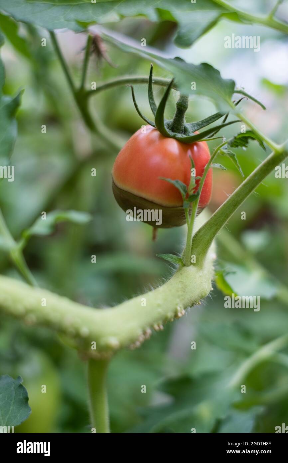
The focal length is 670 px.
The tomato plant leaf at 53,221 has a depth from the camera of 0.456 m.
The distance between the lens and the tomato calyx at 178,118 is 0.336 m.
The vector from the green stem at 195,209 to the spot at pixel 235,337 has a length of 0.242 m.
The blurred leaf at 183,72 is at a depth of 0.318 m.
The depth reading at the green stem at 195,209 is 0.315 m.
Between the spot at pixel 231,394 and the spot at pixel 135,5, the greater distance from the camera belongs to the spot at pixel 231,394.
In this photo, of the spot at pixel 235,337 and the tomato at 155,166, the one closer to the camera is the tomato at 155,166.
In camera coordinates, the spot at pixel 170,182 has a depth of 0.318 m.
